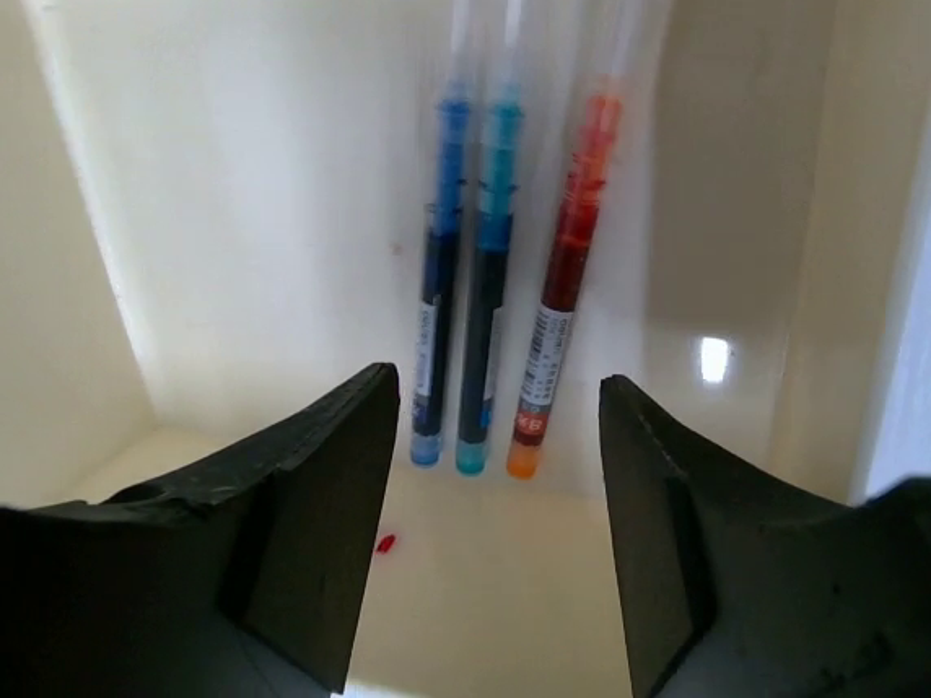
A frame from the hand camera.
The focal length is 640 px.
the blue pen near (x=453, y=111) lateral displacement relative to the gripper	1.1 cm left
the blue pen near (x=453, y=111) ahead of fingertips along the approach axis	5.7 cm
